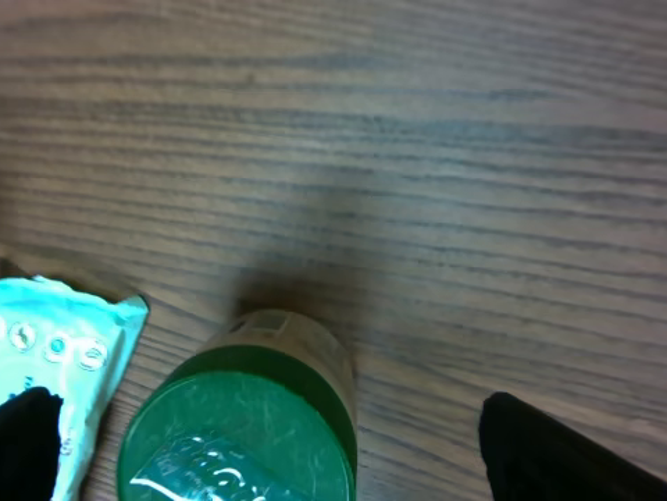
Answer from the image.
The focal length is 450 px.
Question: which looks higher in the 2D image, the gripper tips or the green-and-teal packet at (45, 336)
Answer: the green-and-teal packet at (45, 336)

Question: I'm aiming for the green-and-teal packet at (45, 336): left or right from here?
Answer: left

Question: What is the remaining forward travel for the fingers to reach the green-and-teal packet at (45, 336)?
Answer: approx. 8.6 centimetres

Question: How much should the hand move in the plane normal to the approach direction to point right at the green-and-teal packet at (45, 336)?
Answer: left: 10.1 centimetres / down: 4.2 centimetres

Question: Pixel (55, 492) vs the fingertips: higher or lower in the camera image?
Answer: lower

